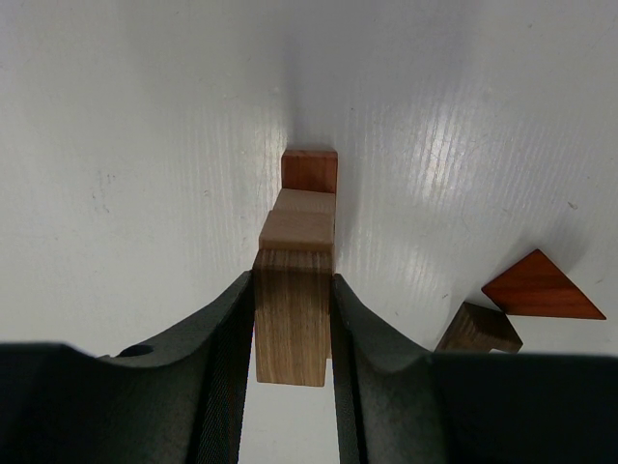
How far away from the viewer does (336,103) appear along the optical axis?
0.641 feet

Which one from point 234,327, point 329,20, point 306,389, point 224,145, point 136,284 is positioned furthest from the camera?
point 306,389

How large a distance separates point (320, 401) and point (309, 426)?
3.3 cm

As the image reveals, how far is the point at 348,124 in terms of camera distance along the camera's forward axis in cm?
19.9

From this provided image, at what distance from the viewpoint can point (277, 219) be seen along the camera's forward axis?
0.547ft

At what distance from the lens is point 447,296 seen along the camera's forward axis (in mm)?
244

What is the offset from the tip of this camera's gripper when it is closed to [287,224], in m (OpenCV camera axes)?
(-0.003, -0.022, 0.013)

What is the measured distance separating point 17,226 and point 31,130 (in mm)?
70

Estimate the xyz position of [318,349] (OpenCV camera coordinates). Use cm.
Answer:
(0.4, 4.7, 15.4)

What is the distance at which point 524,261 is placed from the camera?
22.3 cm

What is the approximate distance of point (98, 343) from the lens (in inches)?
11.31

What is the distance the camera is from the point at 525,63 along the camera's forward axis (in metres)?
0.180

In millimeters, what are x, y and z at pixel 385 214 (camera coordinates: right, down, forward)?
(46, -12, 221)

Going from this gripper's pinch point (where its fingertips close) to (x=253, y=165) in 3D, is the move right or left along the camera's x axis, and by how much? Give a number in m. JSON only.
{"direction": "left", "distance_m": 0.025}

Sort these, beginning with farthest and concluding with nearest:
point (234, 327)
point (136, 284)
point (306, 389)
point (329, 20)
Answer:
1. point (306, 389)
2. point (136, 284)
3. point (329, 20)
4. point (234, 327)

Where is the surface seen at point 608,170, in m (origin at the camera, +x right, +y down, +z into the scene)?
(0.161, -0.034, 0.200)

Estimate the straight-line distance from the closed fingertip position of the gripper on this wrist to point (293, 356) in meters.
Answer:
0.033

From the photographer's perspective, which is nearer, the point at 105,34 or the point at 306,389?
the point at 105,34

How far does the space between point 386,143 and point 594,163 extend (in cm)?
11.1

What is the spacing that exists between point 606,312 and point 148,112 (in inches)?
12.01

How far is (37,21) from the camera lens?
18.8cm

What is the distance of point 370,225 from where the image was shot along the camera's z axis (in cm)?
22.5

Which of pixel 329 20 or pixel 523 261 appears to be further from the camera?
pixel 523 261

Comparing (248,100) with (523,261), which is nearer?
(248,100)

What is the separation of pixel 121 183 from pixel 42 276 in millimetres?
103

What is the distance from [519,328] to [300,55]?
0.220m

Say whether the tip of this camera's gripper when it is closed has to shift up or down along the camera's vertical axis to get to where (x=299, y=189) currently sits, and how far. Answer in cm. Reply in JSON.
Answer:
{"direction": "up", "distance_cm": 4.1}
